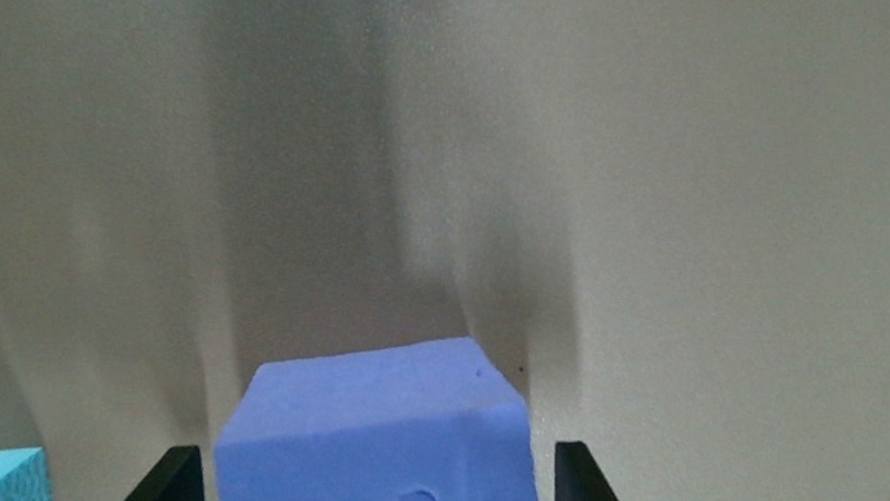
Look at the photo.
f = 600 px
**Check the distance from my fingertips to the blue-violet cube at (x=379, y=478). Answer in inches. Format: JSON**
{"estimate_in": 2.1}

